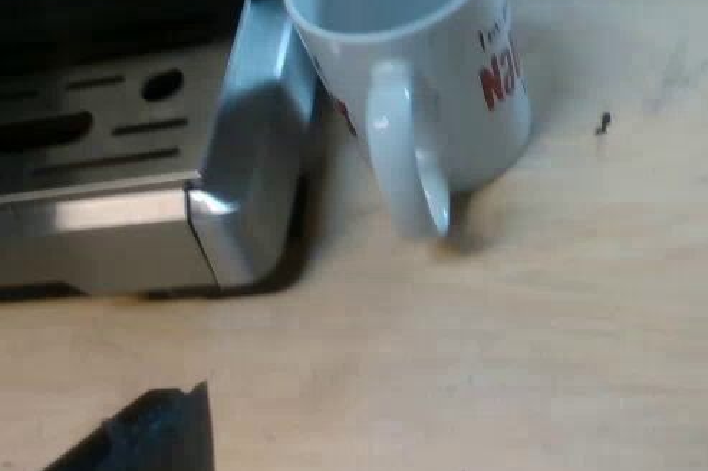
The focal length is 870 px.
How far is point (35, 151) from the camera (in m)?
0.363
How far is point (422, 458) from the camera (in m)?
0.310
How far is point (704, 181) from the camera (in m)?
0.355
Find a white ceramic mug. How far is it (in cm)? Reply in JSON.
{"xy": [411, 56], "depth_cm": 31.0}
